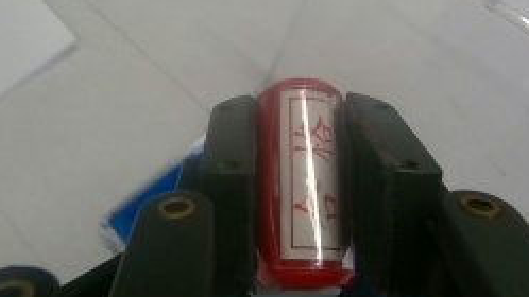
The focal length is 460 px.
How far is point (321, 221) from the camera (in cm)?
8.4
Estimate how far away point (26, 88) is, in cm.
21.7
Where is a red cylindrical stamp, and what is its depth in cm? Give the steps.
Pixel: (300, 196)
Edges: (304, 79), (304, 289)
Size in the image = 289 - 79 = 210 px
Physical size ≈ 4.1 cm
Depth = focal length * physical size / size in the image = 460 * 4.1 / 210 = 9.0 cm
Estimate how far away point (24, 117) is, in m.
0.209
